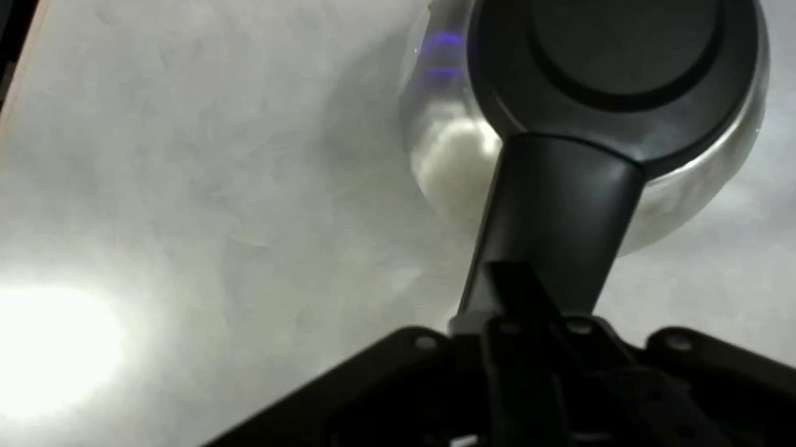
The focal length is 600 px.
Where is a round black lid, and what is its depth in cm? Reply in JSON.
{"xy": [616, 34], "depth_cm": 17.6}
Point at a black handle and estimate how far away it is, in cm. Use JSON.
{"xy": [569, 185], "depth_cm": 17.5}
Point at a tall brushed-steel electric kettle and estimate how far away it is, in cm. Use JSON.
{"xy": [583, 83], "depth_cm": 17.6}
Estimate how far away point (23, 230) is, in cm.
44.6
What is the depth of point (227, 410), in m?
0.44
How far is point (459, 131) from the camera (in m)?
0.21
